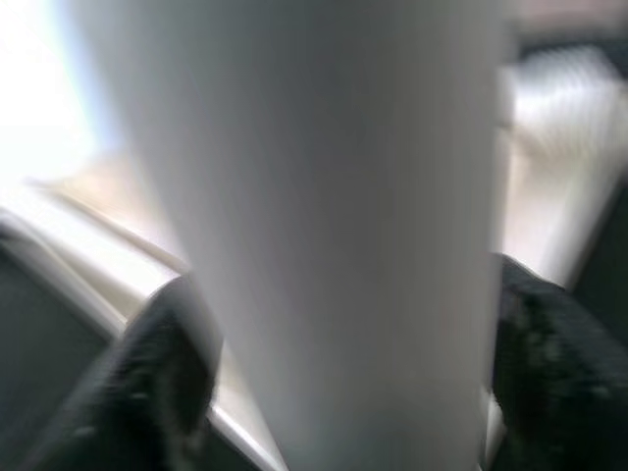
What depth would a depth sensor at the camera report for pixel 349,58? ~42 millimeters
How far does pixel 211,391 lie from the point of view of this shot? ~75 millimeters
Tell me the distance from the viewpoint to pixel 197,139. ~50 millimeters
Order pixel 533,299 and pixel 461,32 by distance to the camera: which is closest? pixel 461,32
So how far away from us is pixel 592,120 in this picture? ~262 millimeters
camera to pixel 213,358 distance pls ~75 millimeters
